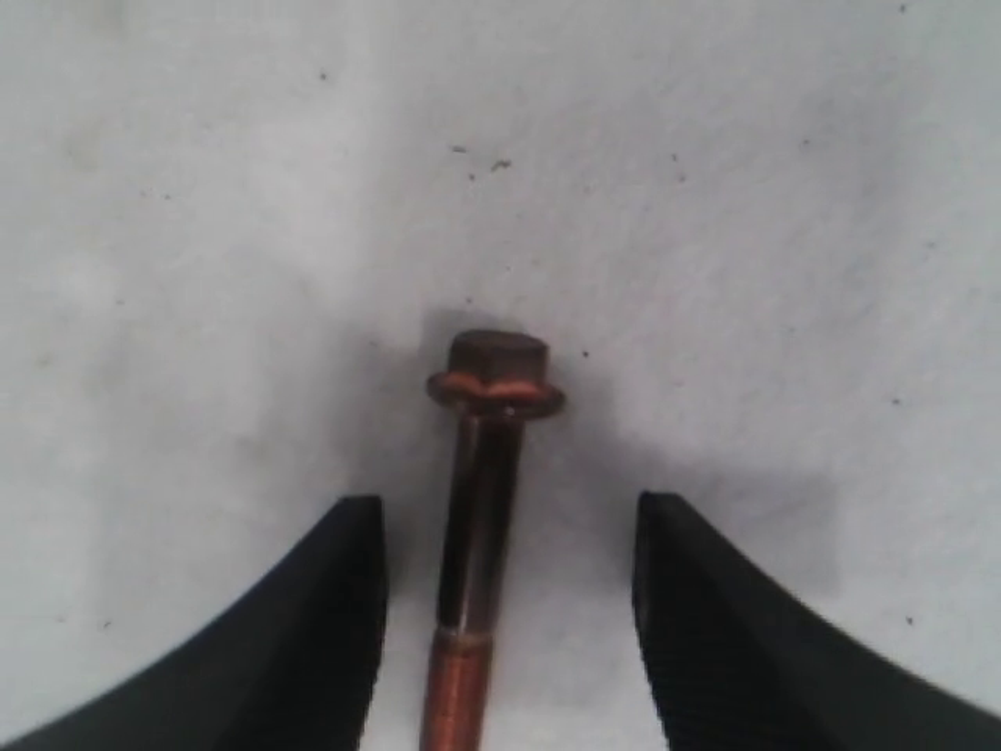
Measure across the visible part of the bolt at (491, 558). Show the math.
Actual size ≈ 5.7 cm
Endpoints: (489, 687), (497, 330)
Size in pixels = √((497 − 489)² + (687 − 330)²) = 357 px
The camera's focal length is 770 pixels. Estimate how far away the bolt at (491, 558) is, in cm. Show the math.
Depth = focal length × actual size / size in pixels = 770 × 5.7 / 357 = 12.3 cm
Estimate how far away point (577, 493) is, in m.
0.126
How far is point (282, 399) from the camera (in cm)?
12.2
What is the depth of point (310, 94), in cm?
11.6
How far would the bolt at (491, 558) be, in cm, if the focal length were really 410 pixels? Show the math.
Depth = focal length × actual size / size in pixels = 410 × 5.7 / 357 = 6.5 cm
